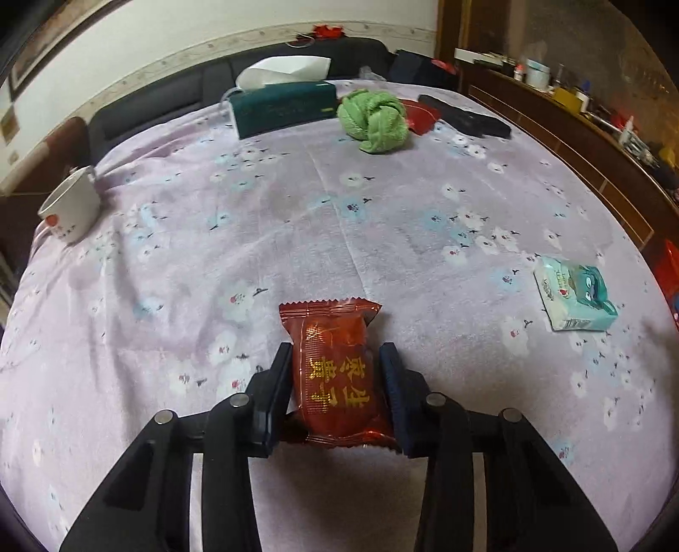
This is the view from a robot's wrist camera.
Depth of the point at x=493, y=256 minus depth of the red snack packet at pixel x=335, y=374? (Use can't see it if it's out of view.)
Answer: 2.9 inches.
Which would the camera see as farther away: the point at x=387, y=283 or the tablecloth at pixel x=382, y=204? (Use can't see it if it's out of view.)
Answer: The tablecloth at pixel x=382, y=204.
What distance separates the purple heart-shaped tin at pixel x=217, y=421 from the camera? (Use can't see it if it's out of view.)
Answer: can't see it
